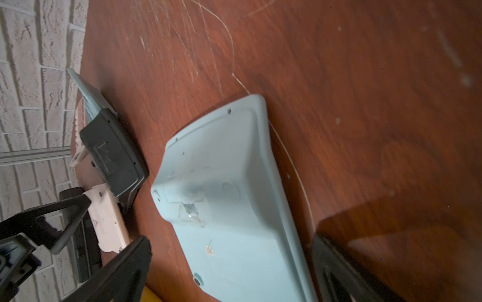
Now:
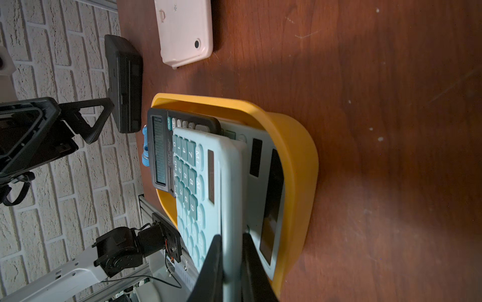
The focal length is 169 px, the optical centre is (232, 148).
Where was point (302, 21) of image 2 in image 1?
[173, 261]
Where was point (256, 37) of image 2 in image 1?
[156, 253]
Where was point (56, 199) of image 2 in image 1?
out of view
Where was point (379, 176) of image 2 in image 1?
out of view
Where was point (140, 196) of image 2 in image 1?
out of view
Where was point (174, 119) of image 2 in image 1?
out of view
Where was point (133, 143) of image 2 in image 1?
hidden
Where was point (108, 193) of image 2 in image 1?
out of view
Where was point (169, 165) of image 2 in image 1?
out of view
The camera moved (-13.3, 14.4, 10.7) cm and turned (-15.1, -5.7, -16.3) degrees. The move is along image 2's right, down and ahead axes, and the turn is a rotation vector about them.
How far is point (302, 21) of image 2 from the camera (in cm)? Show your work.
In image 1: (173, 261)
Lens distortion: small, but non-square pixels can throw off triangulation
Estimated depth: about 13.6 cm
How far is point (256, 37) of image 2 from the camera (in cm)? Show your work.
In image 1: (156, 253)
Lens distortion: small, but non-square pixels can throw off triangulation
Estimated depth: about 17.1 cm
